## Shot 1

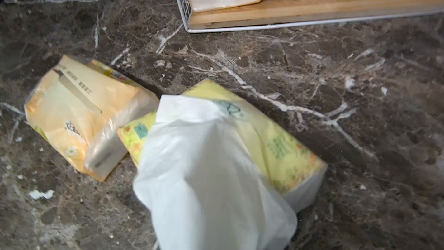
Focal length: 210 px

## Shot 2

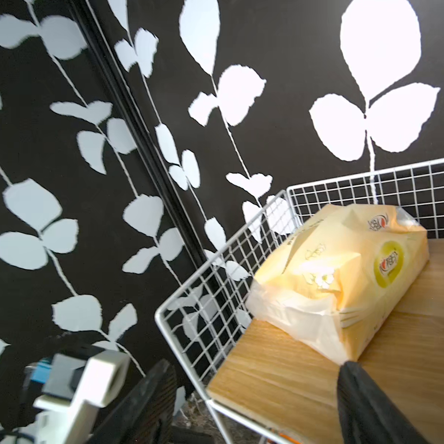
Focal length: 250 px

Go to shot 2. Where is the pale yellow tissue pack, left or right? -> right
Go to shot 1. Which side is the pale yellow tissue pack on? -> left
